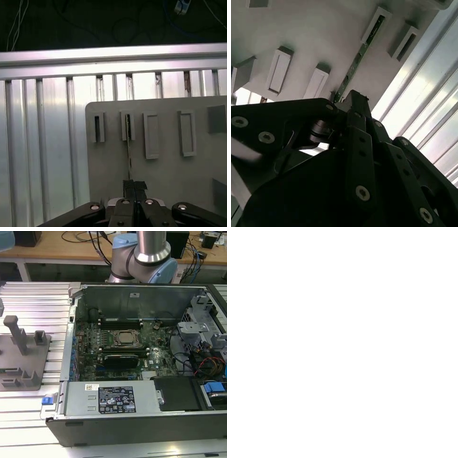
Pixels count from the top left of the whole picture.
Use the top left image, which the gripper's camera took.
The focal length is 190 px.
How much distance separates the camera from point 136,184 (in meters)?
0.154

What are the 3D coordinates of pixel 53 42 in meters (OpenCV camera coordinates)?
(-0.343, -0.406, 1.092)

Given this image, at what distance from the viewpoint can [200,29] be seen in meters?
1.099

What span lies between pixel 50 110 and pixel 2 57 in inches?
3.71

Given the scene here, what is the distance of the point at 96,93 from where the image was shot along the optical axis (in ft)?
0.829

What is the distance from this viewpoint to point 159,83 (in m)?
0.253

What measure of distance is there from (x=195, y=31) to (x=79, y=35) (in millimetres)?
683

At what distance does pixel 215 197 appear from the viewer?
0.234 m

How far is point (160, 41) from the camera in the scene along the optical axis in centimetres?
109.3

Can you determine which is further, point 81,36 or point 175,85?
point 81,36

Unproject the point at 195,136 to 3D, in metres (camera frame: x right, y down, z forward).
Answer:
(0.103, 0.028, 0.231)

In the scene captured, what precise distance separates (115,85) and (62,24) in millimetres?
1014

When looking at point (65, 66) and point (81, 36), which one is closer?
point (65, 66)

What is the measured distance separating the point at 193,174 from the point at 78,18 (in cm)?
111.3

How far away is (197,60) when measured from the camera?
0.254 meters

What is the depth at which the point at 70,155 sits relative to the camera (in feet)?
0.812

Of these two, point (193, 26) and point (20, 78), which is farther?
point (193, 26)
